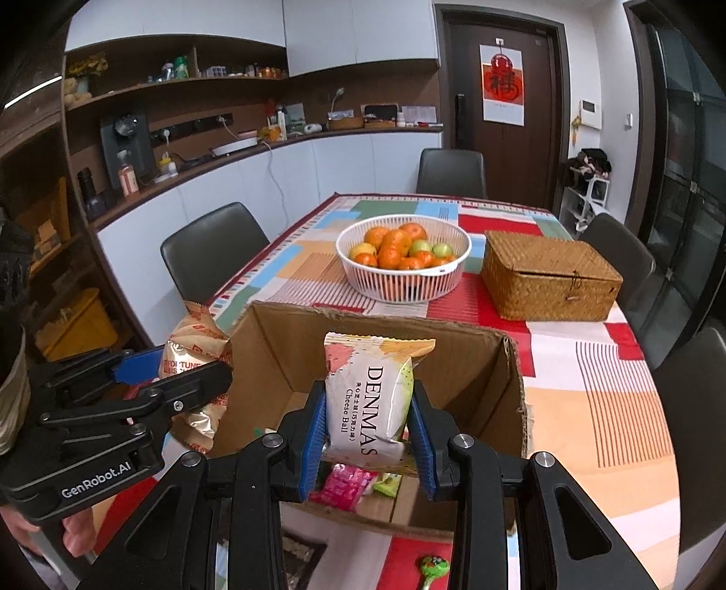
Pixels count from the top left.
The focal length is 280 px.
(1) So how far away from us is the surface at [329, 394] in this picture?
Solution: About 10.0 cm
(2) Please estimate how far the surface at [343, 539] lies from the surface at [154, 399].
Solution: About 22.2 cm
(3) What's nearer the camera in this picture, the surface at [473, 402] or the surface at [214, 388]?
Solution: The surface at [214, 388]
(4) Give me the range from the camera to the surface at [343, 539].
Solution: About 20.0 cm
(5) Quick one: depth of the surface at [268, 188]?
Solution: About 134.1 cm
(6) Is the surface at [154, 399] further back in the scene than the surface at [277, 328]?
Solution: No
